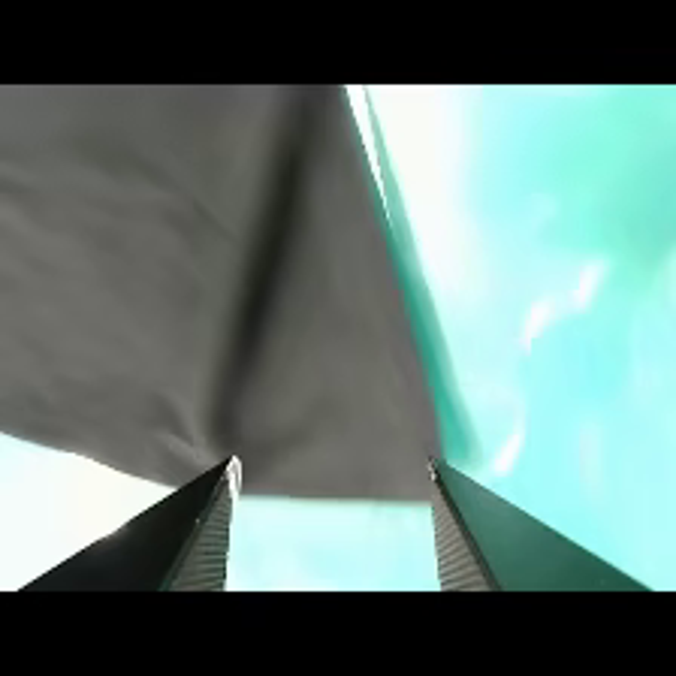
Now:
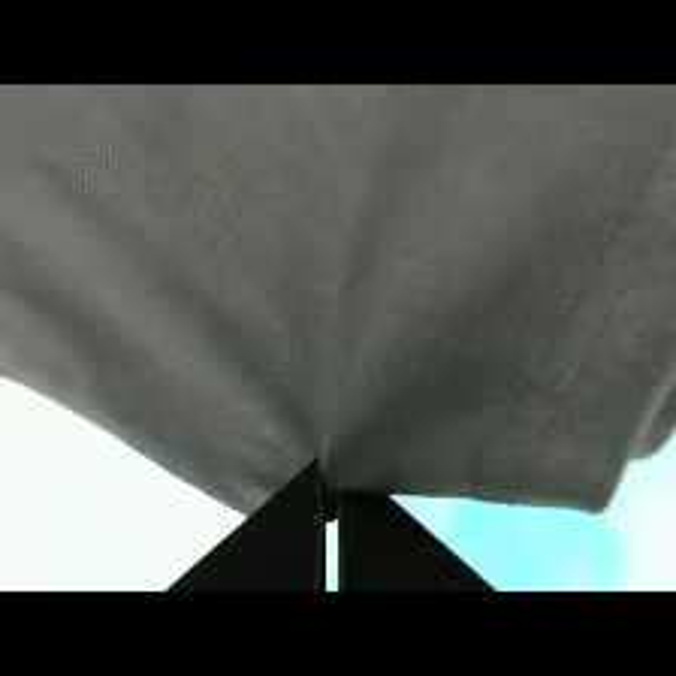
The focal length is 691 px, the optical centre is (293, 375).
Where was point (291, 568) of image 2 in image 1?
on the gripper
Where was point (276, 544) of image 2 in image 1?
on the gripper
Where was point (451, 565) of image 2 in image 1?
on the gripper
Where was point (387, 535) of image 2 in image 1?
on the gripper
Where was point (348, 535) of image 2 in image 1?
on the gripper
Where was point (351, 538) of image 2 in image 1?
on the gripper
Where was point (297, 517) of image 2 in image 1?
on the gripper
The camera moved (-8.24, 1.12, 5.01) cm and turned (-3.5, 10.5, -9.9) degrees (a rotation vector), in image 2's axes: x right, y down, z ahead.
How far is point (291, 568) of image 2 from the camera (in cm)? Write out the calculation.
Match in image 1: it moves with the camera, so can't triangulate
Depth by eye ≈ 11.1 cm
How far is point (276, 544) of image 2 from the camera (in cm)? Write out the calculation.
Match in image 1: it moves with the camera, so can't triangulate
Depth by eye ≈ 11.8 cm
